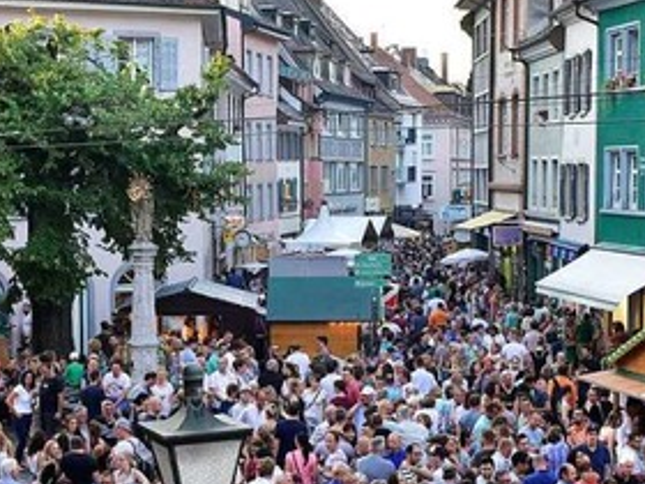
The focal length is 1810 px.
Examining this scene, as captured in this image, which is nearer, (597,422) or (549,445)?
(549,445)

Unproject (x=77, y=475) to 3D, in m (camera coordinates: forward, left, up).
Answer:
(18.00, 2.46, -2.34)

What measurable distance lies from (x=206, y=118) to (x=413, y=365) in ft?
22.0

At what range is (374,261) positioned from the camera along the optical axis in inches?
1286

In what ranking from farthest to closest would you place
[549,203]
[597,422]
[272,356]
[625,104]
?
[549,203], [625,104], [272,356], [597,422]

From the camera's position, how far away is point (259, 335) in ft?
123

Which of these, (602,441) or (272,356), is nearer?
(602,441)

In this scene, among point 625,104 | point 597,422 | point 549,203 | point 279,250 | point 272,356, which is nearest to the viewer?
point 597,422

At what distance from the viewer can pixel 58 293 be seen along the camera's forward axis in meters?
33.8

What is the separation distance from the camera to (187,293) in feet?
122

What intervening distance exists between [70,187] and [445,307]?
1308 centimetres

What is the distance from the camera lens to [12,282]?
35047 mm

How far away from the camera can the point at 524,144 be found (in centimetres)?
5399

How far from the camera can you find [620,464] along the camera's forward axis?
19131 millimetres

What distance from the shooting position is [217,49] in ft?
165

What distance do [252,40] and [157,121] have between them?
30511mm

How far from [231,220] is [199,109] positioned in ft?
69.6

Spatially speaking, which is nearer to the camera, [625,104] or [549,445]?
[549,445]

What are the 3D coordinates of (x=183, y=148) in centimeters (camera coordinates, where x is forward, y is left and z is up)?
(3351, 257, 172)

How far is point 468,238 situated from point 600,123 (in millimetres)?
34640

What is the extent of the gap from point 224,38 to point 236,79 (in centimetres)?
470

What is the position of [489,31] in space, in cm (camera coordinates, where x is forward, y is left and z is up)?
(6250, -564, 712)

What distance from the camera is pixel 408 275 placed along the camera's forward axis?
61.9 m
